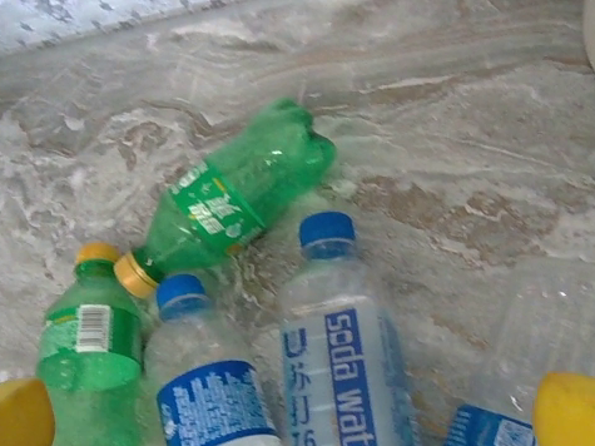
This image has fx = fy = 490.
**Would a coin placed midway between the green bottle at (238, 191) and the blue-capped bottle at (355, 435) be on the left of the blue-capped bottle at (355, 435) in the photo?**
yes

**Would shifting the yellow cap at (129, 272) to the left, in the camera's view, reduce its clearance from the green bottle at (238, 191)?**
no

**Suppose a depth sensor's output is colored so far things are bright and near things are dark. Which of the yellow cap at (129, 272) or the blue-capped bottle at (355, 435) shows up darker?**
the blue-capped bottle

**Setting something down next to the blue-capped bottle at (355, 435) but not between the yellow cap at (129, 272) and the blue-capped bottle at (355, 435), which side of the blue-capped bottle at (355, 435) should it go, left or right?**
right

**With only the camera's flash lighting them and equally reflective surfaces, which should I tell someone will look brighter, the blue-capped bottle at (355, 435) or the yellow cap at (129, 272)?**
the blue-capped bottle

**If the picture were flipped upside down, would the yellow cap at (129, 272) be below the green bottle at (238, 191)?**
no

